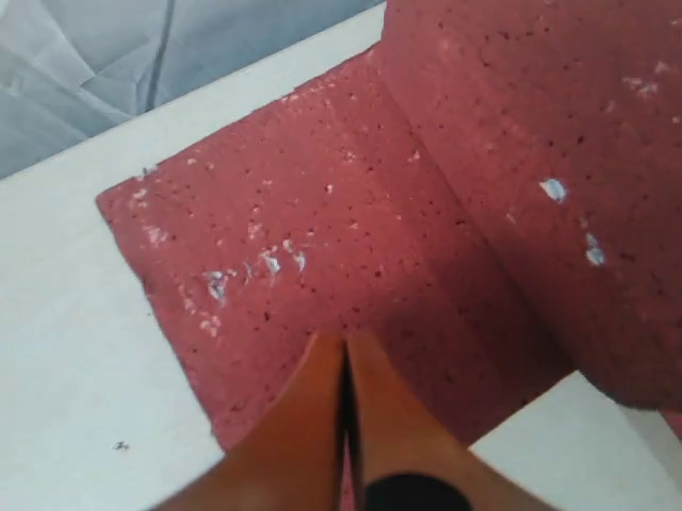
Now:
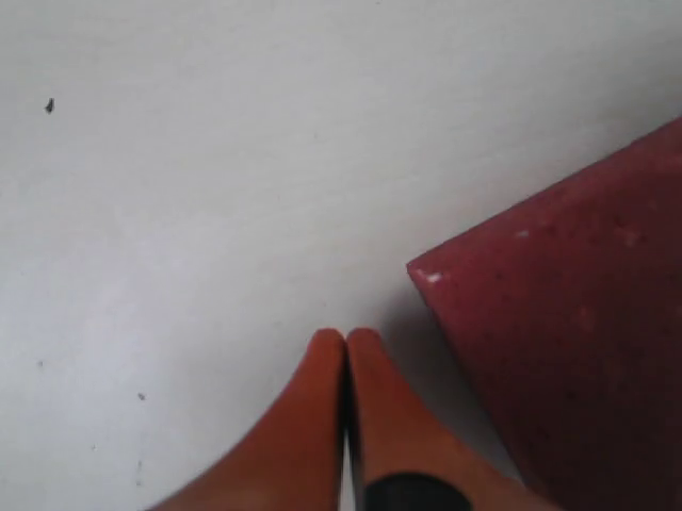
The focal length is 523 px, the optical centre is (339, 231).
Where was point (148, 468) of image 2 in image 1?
out of view
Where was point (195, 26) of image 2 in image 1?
out of view
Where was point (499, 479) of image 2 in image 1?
on the gripper
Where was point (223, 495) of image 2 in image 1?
on the gripper
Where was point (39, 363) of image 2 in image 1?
out of view
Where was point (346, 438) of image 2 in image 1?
on the gripper
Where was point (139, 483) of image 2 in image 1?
out of view
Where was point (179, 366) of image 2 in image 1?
out of view
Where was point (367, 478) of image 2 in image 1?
on the gripper
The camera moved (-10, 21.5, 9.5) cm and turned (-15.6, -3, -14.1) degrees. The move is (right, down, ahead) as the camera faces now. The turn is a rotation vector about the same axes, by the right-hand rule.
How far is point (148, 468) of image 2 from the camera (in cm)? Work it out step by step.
Same point in image 1: out of view, so can't triangulate
Estimated depth ≈ 14.9 cm
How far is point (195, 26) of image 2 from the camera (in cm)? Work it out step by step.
Same point in image 1: out of view, so can't triangulate
Estimated depth ≈ 15.1 cm
